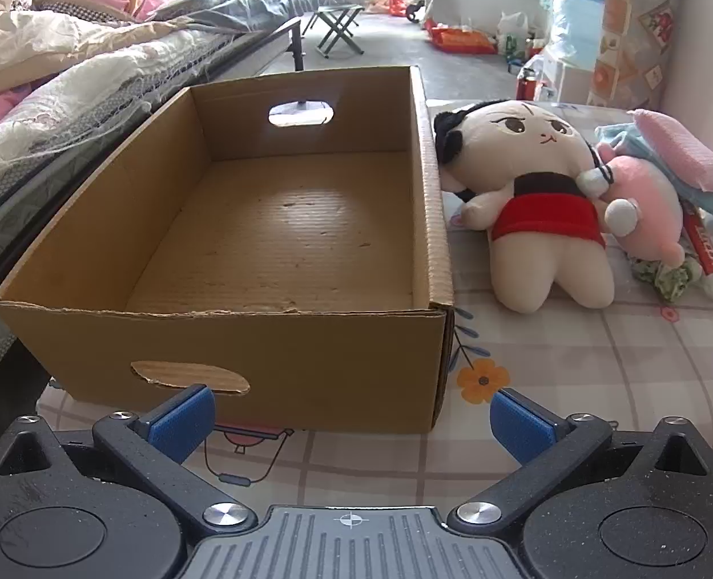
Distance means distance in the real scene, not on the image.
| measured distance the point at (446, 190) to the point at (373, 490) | 24.4 cm |
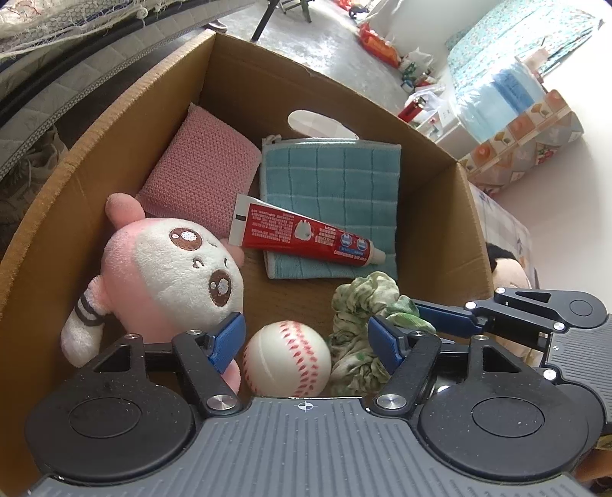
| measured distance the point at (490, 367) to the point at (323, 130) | 25.4 cm |
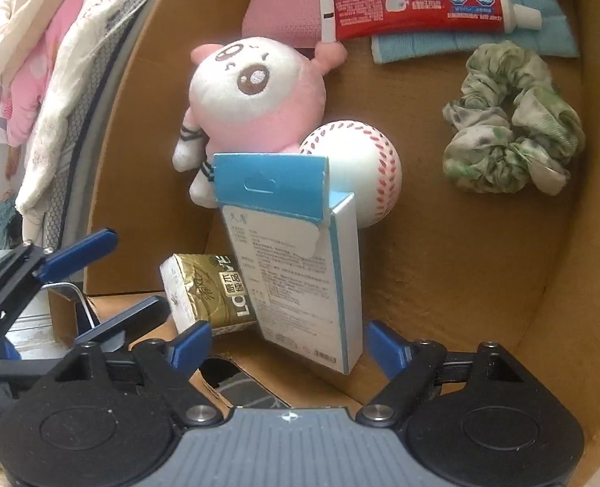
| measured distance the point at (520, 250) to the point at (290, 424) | 14.3 cm |
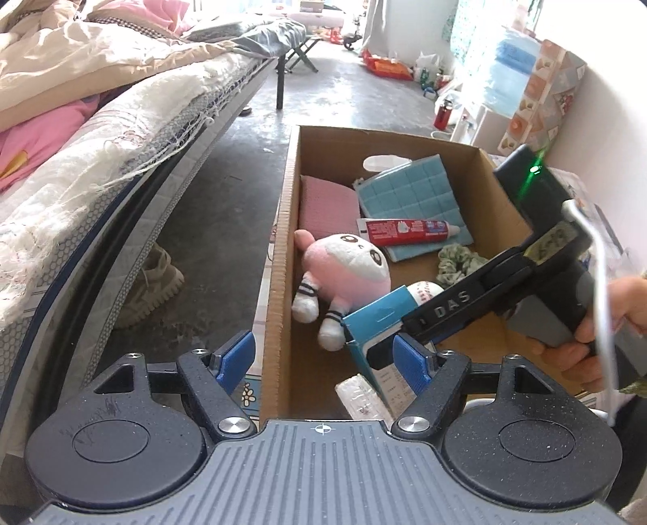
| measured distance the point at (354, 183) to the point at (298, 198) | 12.5 cm |
